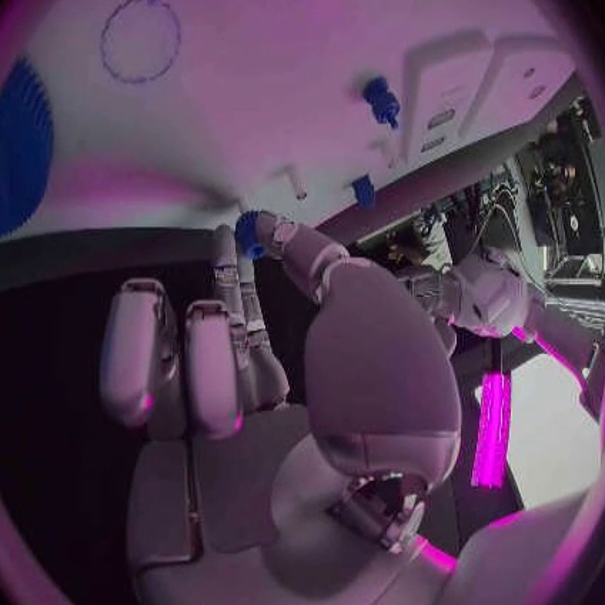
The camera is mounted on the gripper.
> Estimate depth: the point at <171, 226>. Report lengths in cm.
11.6 cm
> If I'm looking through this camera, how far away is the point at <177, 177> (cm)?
8.1 cm
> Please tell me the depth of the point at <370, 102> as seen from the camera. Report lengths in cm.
7.9 cm
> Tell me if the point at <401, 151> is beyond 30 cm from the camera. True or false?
false
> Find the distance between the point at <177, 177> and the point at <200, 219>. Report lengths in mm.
49 mm
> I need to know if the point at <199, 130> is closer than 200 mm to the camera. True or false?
true
